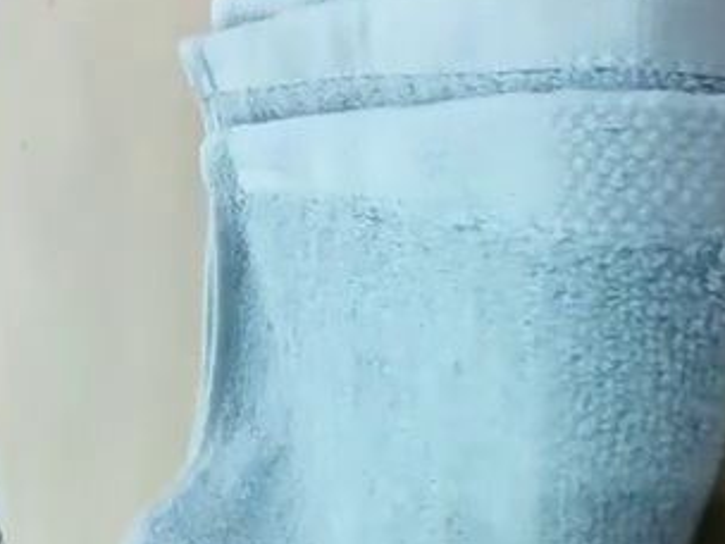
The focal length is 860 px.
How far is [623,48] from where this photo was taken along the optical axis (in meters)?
0.114

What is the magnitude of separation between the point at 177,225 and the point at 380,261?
0.152 meters

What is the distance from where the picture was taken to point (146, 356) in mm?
352

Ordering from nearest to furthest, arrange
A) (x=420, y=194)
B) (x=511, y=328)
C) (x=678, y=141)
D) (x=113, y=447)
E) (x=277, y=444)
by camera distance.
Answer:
(x=678, y=141), (x=511, y=328), (x=420, y=194), (x=277, y=444), (x=113, y=447)

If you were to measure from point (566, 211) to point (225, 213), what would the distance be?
0.136 meters

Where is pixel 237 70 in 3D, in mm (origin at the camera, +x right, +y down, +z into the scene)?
(-35, -54, 228)

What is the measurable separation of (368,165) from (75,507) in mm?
402

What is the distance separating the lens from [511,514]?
0.144 m

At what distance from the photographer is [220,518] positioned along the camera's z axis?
0.772 feet

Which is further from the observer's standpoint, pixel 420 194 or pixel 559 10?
pixel 420 194

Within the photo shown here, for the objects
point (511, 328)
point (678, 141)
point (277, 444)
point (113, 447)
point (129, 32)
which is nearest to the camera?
point (678, 141)

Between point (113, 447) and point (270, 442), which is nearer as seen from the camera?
point (270, 442)

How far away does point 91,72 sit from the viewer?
401 mm

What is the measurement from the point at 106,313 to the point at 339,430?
0.227m

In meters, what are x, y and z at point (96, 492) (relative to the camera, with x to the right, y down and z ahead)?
(-0.149, 0.116, 0.450)

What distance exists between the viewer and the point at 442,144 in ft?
0.505

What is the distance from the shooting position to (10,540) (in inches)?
29.31

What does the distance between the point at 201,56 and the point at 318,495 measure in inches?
5.08

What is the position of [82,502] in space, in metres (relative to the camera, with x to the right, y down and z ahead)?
(-0.169, 0.129, 0.481)

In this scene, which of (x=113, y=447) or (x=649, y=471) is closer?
(x=649, y=471)

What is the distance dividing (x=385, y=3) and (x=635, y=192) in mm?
76

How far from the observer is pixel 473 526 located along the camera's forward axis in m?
0.158

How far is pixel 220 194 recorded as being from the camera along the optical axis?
242 millimetres
